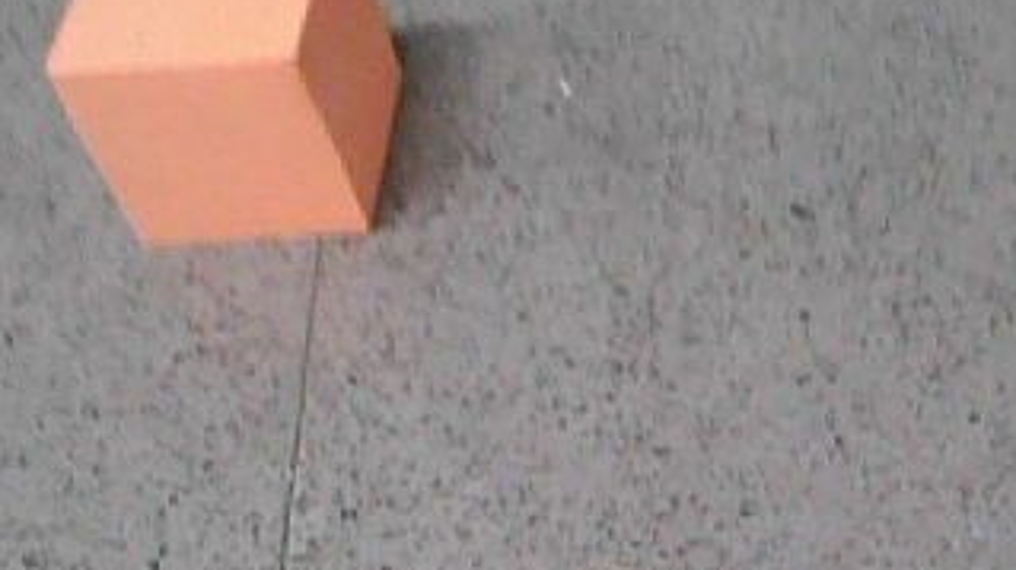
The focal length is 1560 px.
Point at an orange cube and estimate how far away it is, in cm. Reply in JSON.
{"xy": [224, 58], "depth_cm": 36.0}
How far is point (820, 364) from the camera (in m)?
0.364
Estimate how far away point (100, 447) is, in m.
0.369
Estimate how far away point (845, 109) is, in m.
0.414
